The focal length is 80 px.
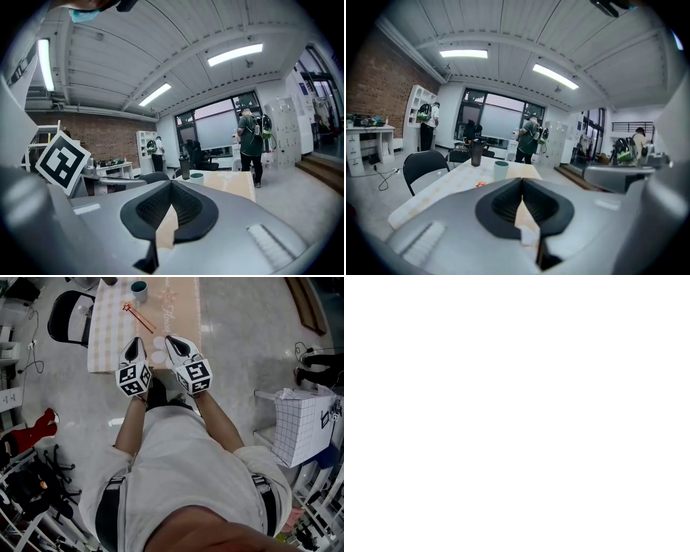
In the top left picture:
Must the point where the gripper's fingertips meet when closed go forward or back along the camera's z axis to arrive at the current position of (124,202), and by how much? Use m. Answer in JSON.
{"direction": "back", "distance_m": 0.053}

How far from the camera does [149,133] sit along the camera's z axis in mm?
3656

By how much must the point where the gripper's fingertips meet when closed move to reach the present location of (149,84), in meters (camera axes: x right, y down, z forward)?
(-0.559, -1.473, 1.688)

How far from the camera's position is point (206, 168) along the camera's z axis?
184.3 cm

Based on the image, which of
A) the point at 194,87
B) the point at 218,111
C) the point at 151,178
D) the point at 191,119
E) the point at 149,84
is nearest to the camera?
the point at 151,178

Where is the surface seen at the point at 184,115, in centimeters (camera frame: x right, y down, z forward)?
(57.1, -114.5, 374.2)

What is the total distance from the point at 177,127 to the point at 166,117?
737 mm

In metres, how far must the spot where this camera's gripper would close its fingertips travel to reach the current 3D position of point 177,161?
3.73

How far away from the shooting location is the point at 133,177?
2937 mm

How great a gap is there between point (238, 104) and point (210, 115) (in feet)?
3.81

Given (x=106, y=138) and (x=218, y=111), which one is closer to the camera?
(x=106, y=138)

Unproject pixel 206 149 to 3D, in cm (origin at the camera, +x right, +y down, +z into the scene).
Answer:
(141.8, 39.5, 317.8)

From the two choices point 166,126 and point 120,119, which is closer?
point 120,119

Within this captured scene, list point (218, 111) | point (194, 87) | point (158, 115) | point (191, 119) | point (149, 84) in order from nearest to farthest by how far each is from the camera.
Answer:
point (149, 84)
point (194, 87)
point (218, 111)
point (191, 119)
point (158, 115)

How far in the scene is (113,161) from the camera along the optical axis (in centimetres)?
214.7

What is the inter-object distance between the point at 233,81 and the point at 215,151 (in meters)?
2.65

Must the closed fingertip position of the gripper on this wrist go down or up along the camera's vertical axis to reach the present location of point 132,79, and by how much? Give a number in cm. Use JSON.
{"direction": "up", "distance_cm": 162.5}

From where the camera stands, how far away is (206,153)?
3.21 meters

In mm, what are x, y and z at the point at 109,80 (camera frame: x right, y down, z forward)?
(-1598, -1513, 1502)

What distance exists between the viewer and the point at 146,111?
3.73 m

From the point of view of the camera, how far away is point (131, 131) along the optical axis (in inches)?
129.13

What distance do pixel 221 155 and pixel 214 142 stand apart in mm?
572

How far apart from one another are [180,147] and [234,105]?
2.92 m

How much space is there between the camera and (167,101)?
315.9cm

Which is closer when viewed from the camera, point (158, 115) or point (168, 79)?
point (168, 79)

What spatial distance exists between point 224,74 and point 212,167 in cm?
266.6

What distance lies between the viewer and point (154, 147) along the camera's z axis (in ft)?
8.85
